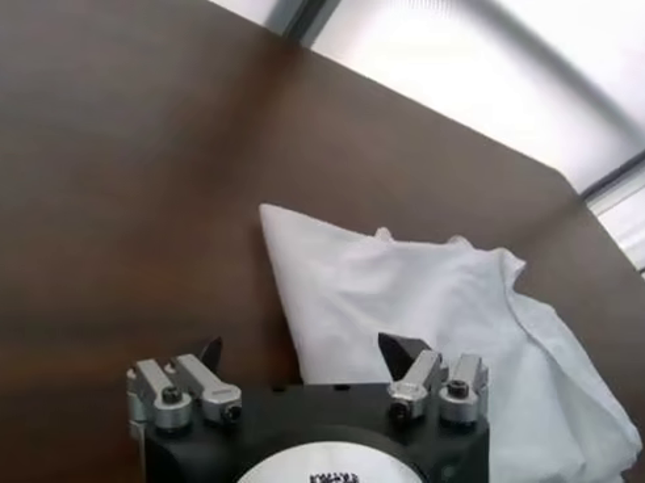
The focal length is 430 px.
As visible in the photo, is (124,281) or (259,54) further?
(259,54)

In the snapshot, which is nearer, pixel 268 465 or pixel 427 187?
pixel 268 465

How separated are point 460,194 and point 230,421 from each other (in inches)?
23.38

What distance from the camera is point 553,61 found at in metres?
0.899

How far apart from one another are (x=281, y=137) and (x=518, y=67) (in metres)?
0.652

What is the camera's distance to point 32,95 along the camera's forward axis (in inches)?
12.64

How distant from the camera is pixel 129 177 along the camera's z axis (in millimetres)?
338

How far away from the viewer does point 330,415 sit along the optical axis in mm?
165

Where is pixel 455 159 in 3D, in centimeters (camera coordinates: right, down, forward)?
(21.6, -13.5, 73.3)

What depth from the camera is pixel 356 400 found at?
0.175m

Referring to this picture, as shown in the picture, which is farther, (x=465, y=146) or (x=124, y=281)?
(x=465, y=146)

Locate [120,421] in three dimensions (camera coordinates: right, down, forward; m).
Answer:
(-0.121, 0.108, 0.248)

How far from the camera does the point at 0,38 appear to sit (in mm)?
329

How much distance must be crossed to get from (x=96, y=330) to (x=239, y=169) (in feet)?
0.688

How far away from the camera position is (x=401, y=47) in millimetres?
821

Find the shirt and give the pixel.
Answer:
(428,309)

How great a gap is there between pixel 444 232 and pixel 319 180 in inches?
8.01

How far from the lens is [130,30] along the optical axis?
425 mm
